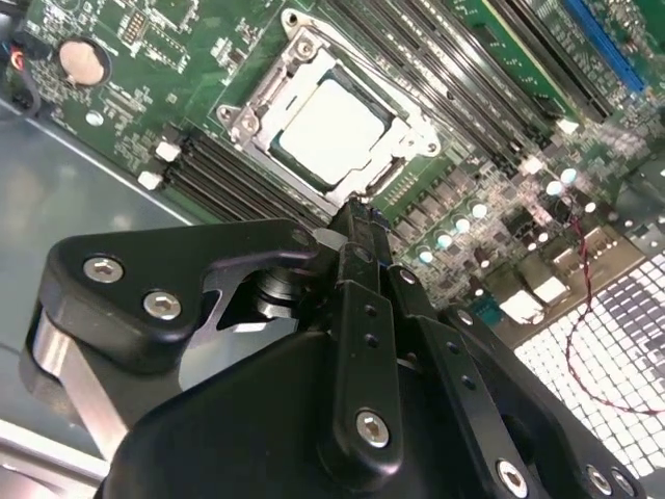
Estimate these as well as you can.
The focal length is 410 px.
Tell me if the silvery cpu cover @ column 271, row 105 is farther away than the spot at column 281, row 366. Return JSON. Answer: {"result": true}
